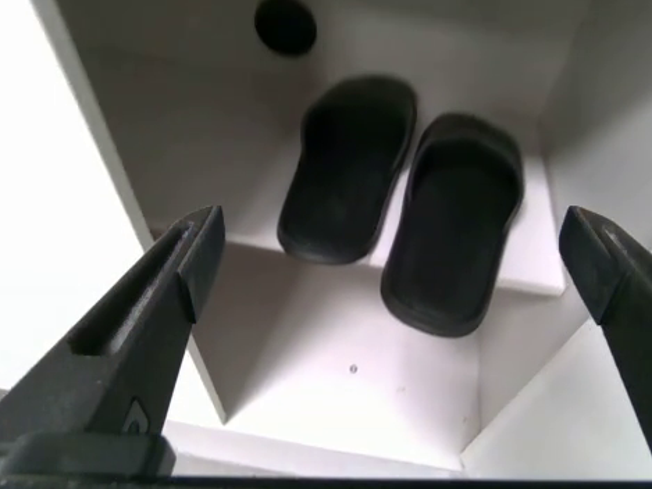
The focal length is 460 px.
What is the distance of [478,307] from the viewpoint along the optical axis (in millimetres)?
288

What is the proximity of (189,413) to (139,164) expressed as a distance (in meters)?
0.230

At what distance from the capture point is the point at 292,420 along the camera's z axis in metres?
0.439

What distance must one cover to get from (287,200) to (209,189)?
68mm

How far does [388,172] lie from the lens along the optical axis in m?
0.349

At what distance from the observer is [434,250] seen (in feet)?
1.010

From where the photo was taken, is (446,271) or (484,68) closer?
(446,271)

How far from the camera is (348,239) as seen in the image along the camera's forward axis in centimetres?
31.5

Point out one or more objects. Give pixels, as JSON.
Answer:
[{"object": "black slippers", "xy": [339, 177]}]

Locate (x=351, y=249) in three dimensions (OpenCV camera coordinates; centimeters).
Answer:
(1.8, 0.3, 31.1)

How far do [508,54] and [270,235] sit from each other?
0.275 m

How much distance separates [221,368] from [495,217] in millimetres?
310

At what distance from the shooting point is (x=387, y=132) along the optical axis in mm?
370

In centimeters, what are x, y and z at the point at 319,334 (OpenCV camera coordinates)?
(-0.6, 9.8, 49.7)

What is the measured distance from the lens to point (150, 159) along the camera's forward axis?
38.9 centimetres

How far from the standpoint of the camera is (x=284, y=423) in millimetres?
437
